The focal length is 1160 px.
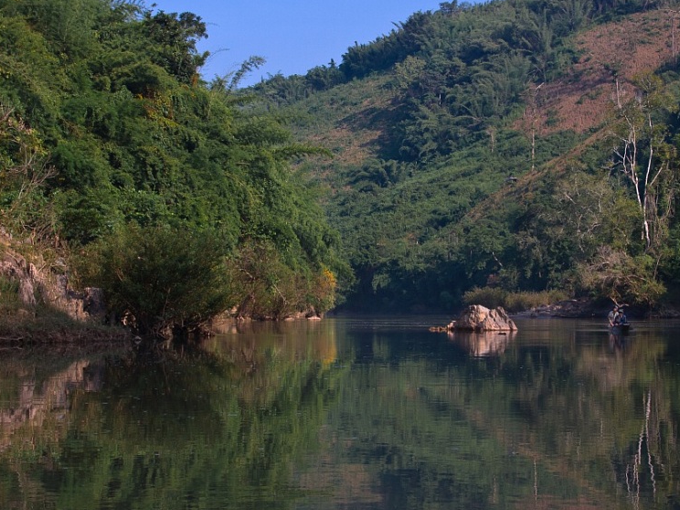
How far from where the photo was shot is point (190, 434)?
352 inches

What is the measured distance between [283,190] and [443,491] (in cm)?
3527

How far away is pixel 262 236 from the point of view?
125 ft

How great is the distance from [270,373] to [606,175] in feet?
161

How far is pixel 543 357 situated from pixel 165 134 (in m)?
18.3

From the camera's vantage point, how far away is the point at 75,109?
97.1ft

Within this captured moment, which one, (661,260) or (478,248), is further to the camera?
(478,248)

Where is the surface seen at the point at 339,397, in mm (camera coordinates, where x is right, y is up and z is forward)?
(-5, -1503, 12275)

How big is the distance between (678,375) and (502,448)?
740cm

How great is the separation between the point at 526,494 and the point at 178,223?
24.4 meters

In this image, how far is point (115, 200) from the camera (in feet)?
90.2

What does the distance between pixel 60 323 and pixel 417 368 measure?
6.65 meters

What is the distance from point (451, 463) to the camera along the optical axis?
780 centimetres

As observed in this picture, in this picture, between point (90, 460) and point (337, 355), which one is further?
point (337, 355)

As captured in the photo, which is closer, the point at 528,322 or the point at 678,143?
the point at 528,322

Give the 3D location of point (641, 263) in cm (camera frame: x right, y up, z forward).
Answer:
(1281, -37, 4935)

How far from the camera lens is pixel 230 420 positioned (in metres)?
9.87

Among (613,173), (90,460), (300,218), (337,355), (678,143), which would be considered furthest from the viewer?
(613,173)

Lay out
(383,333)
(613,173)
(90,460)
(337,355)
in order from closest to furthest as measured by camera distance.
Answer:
(90,460) → (337,355) → (383,333) → (613,173)

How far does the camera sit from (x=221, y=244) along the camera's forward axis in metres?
23.5

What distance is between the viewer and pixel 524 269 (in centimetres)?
6651

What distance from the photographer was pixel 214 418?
1003 cm

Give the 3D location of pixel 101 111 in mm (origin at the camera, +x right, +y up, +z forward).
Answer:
(-6217, 3735, 30258)
